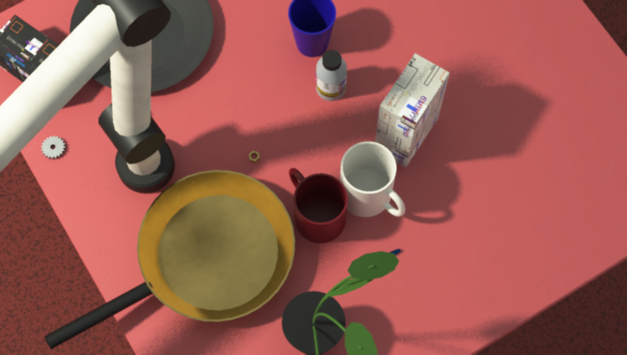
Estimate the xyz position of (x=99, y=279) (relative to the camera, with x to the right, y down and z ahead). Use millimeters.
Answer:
(-330, 158, 1775)

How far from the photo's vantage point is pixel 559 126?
1862mm

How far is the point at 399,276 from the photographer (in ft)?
5.830

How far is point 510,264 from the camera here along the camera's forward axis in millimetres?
1783

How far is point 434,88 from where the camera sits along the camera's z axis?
5.552 feet

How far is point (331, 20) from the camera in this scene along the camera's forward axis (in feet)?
6.058

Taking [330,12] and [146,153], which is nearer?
[146,153]

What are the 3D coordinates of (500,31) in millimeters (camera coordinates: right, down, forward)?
(313, -244, 1921)

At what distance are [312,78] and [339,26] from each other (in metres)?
0.106

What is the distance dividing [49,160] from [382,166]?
1.745 ft

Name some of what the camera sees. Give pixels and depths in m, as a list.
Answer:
- pan (205, 251): 1.786 m
- mug (319, 205): 1.812 m

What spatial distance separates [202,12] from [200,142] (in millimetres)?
226

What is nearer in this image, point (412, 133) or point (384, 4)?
point (412, 133)

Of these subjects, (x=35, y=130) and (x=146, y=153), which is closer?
(x=35, y=130)

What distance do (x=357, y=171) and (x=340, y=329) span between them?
286 millimetres

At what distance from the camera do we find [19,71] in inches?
72.16

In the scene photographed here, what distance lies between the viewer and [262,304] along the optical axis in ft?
5.629

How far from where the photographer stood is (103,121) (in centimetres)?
167.4
